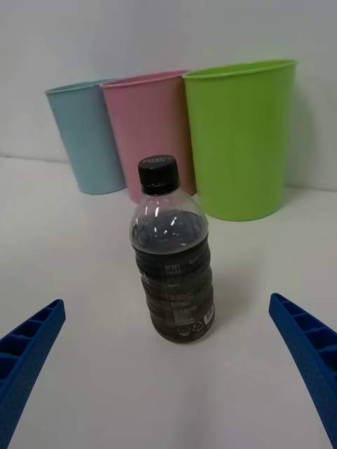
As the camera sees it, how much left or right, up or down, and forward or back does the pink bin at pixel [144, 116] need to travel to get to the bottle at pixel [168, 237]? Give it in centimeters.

3.8 right, 19.0 down, 23.6 back

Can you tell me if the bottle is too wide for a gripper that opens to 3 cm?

Yes.

